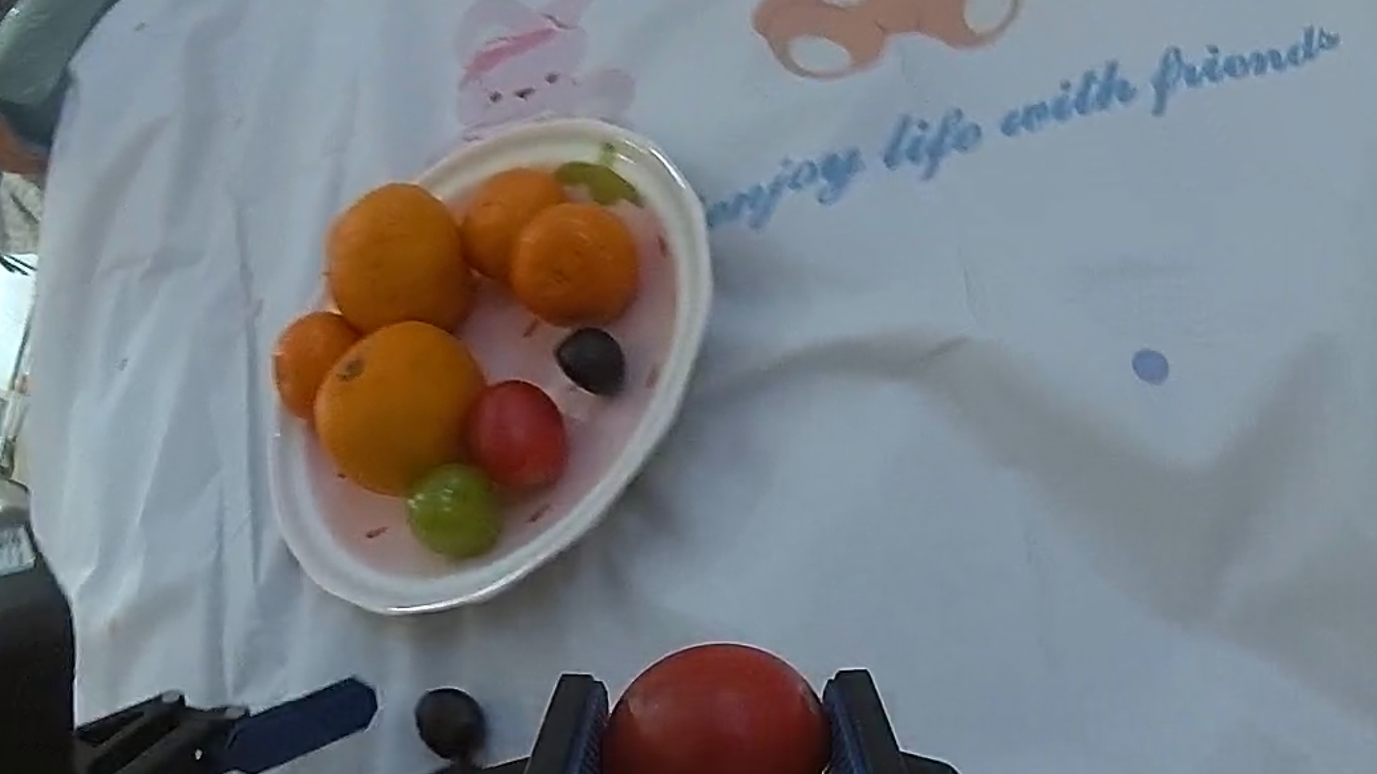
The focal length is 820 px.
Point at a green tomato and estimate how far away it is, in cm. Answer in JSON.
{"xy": [456, 514], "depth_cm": 25.1}
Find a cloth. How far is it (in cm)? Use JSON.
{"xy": [1260, 316], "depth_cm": 17.9}
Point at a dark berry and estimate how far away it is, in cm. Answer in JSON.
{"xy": [596, 365], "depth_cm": 26.0}
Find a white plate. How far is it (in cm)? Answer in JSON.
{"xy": [352, 544], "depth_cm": 28.0}
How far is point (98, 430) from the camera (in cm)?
37.6
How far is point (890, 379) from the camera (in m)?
0.223
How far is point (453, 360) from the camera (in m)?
0.265
